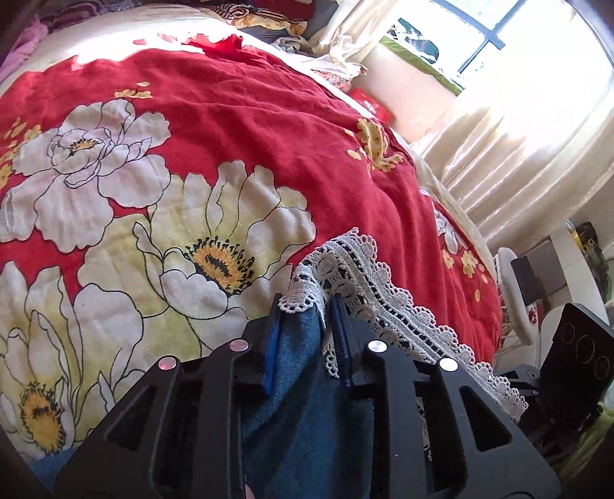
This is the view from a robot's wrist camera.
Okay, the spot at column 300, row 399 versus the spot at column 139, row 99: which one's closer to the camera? the spot at column 300, row 399
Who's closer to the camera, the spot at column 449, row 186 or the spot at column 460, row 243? the spot at column 460, row 243
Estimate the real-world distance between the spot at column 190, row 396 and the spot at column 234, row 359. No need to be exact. approximately 2 centimetres
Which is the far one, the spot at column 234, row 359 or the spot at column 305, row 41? the spot at column 305, row 41
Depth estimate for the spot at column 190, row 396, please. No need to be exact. approximately 6 centimetres
